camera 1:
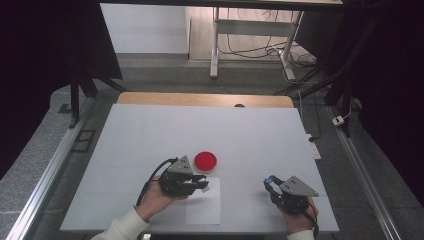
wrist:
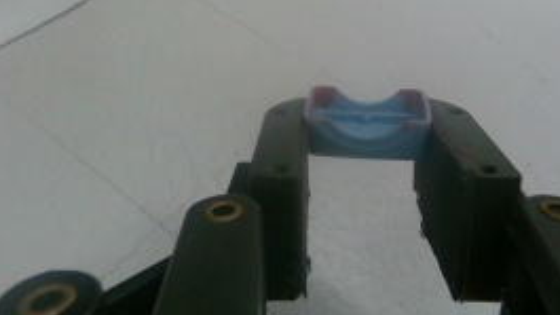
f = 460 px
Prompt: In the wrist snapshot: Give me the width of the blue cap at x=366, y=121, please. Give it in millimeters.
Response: Around 11 millimeters

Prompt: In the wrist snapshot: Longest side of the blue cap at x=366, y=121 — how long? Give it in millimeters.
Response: Around 22 millimeters

